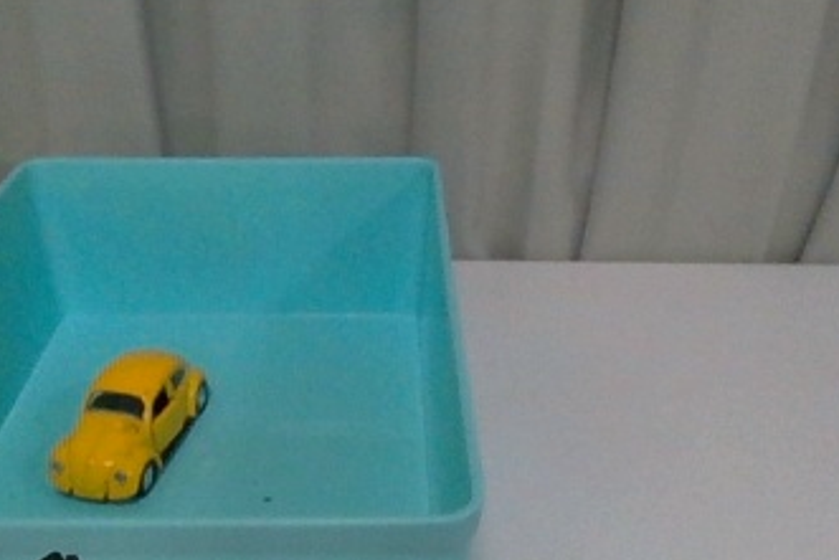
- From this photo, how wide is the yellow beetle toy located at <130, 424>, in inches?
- about 1.8 inches
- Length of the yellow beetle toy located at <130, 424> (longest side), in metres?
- about 0.083 metres
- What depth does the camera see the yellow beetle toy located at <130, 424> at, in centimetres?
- about 46.2 centimetres
